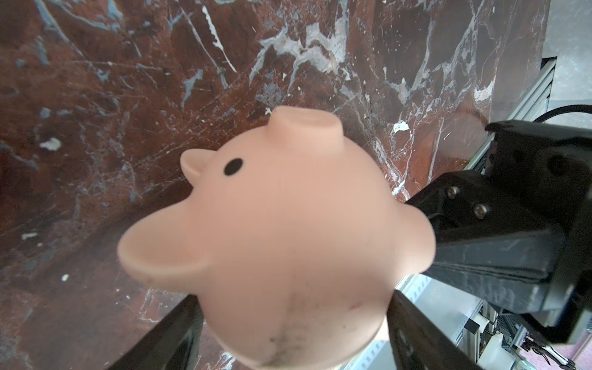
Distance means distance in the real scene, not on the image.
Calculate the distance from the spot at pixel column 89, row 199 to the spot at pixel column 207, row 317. approximately 87 mm
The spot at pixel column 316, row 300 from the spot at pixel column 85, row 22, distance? approximately 142 mm
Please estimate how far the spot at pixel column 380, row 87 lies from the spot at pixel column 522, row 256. approximately 153 mm
